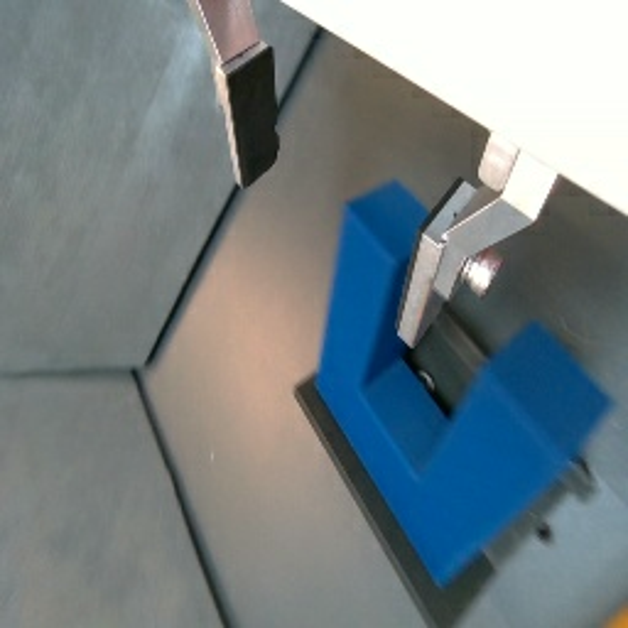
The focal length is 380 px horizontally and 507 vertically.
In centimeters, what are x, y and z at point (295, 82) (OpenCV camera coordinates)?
(-0.9, -13.7, 30.0)

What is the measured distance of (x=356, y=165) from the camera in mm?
263

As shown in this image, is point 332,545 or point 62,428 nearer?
point 332,545

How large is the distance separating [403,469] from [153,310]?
0.841ft

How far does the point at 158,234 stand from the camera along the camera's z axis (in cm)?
32.8

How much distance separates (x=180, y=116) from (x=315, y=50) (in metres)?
0.112

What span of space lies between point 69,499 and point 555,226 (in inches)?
14.82

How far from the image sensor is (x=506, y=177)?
97mm

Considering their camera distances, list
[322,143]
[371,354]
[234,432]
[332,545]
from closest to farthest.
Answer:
[371,354] → [332,545] → [322,143] → [234,432]

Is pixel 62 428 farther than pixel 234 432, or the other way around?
pixel 62 428

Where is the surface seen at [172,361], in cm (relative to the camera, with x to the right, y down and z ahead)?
(-12.3, 3.3, 35.0)

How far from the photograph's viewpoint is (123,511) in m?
0.313

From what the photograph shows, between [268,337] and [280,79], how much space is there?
0.490ft

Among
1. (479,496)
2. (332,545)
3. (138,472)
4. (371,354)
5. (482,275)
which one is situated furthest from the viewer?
(138,472)

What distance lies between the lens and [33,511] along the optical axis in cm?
30.8

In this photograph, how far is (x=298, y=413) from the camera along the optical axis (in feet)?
0.885

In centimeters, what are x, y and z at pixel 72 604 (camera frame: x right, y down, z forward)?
(-17.3, 16.1, 27.9)

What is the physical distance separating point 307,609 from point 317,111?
0.262m

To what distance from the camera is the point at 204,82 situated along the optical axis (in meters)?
0.295

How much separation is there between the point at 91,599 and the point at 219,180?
26.0 cm

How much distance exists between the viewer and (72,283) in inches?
13.38

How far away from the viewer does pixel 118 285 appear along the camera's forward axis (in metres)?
0.340

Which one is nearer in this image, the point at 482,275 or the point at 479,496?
the point at 482,275
